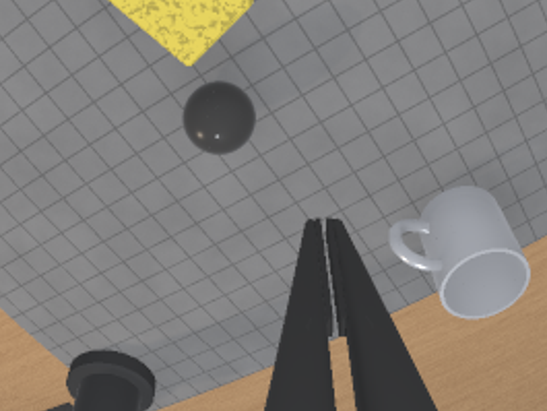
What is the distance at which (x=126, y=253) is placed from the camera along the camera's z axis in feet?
1.749

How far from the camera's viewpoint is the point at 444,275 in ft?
1.481

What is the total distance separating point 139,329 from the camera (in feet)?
1.930

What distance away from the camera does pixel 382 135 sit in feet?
1.548

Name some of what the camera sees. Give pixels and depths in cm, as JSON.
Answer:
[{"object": "ball", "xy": [219, 118], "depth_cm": 40.7}, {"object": "mug", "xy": [459, 238], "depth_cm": 45.7}]

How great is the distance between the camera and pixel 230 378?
0.632m

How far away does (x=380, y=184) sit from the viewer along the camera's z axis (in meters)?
0.498

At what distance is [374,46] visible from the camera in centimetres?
43.0
